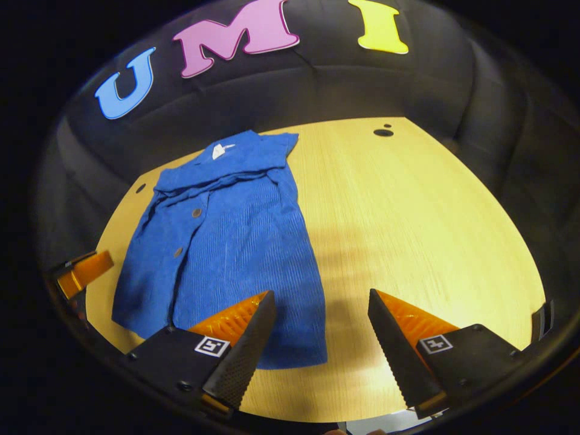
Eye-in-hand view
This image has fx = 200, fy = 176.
Compute the norm of the vector from the spot at (315, 108) to the spot at (221, 91). Measure in centimetres. No need to be exact. Just the number. 30
What is the distance between the camera and the spot at (235, 294)? Measure in centimetres. No need to be exact. Just the number. 20
Depth-wise, how much farther is the spot at (315, 108) than the spot at (285, 257)? Measure in centimetres. No need to be exact. Just the number. 28
Which is the more faraway one, the spot at (373, 249) or the spot at (381, 359)? spot at (373, 249)
How far from the spot at (235, 294) is the spot at (381, 359)? Measure in centimetres. No need to be exact. Just the number. 18
Would you say the spot at (221, 91) or the spot at (190, 295) is farther from the camera? spot at (221, 91)
Please give distance of the spot at (190, 295) from the spot at (285, 257). Measure in centimetres. No need to be exact. Just the number. 14
